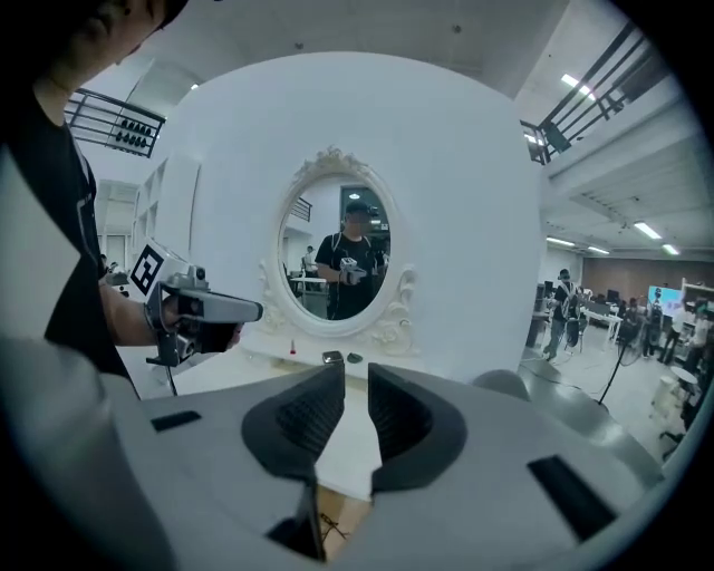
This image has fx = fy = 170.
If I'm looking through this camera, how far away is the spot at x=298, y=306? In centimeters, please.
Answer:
The camera is separated from the spot at x=298, y=306 by 68.7 centimeters.
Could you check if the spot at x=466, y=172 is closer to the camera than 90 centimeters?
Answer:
Yep
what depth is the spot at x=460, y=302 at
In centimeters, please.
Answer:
The distance from the camera to the spot at x=460, y=302 is 52.8 centimeters.
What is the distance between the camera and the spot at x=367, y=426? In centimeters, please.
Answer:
The estimated depth of the spot at x=367, y=426 from the camera is 37.6 centimeters.
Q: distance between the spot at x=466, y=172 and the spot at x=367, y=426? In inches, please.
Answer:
In the real scene, the spot at x=466, y=172 and the spot at x=367, y=426 are separated by 34.3 inches, point to point.
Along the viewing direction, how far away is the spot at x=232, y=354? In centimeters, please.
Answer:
In this image, the depth of the spot at x=232, y=354 is roughly 64.4 centimeters.
